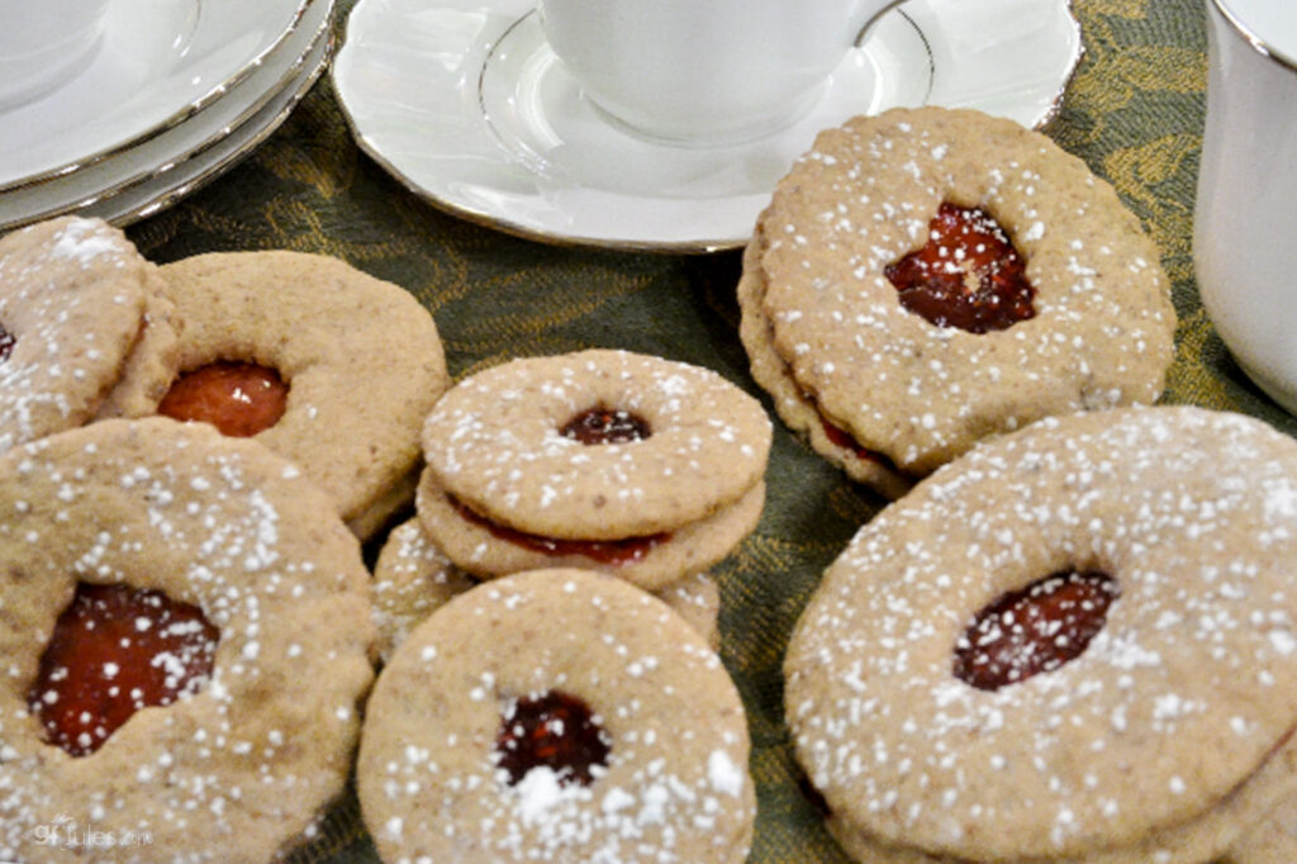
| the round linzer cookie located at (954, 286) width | 7.0 cm. |
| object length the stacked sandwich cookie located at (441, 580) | 5.2 cm. |
